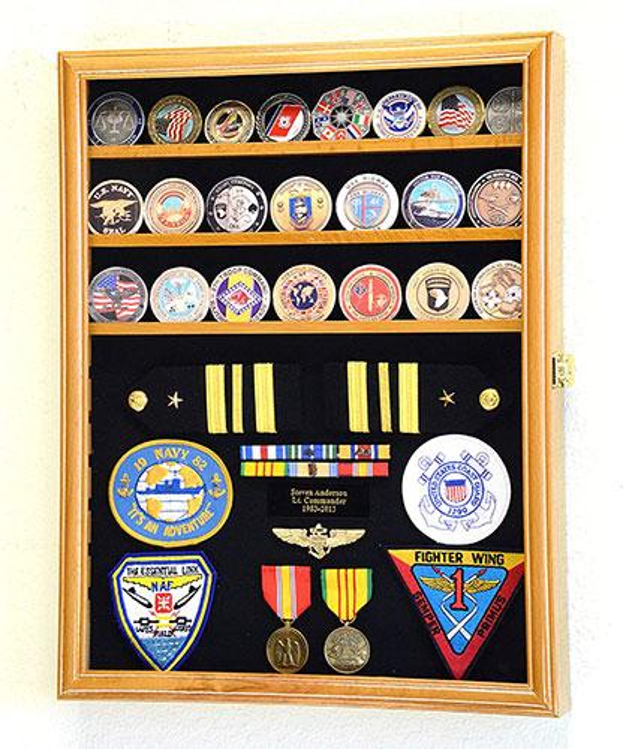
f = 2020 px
1. distance from the service medal at [288, 611] to the coin with american flag at [117, 295] in feet? Leave out the unit.
0.8
2. Any idea how wide the wooden display case at [334, 249] is in feet? Leave out the unit.
1.1
3. Is the coin with red and white design at [370, 294]'s width under 0.1 ft?
No.
